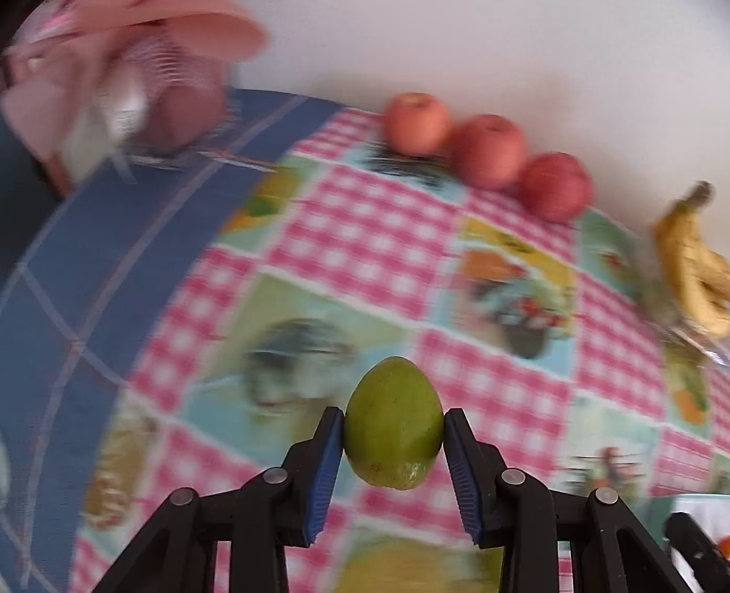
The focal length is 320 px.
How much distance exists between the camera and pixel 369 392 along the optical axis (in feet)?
0.356

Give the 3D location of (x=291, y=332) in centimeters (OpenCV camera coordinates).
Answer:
(-4.7, 2.2, 19.8)

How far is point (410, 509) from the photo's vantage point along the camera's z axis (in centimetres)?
15.0

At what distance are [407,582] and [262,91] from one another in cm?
54.3

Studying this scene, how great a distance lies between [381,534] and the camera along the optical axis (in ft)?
0.462

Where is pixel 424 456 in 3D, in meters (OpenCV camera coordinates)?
(0.020, 0.054, 0.098)

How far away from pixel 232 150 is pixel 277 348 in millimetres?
228

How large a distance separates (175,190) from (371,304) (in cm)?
22.4

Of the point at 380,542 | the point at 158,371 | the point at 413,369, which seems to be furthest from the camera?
the point at 158,371

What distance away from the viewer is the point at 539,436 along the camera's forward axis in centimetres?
17.4

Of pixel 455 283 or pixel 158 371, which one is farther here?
pixel 455 283

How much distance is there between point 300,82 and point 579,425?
0.479m

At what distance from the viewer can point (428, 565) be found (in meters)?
0.132

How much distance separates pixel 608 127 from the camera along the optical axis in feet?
0.782

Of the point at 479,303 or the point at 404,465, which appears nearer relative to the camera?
the point at 404,465

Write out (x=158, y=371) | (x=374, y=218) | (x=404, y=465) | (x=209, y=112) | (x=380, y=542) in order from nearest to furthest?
(x=404, y=465) → (x=380, y=542) → (x=158, y=371) → (x=374, y=218) → (x=209, y=112)

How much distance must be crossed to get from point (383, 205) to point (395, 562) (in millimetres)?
253

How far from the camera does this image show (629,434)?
17.3 cm

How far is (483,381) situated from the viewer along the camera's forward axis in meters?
0.191

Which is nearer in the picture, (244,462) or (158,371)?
(244,462)

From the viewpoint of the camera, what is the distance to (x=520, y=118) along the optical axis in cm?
28.7

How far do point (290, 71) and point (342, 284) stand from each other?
0.330m

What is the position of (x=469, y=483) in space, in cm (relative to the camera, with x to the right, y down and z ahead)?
(2.7, 4.9, 7.0)
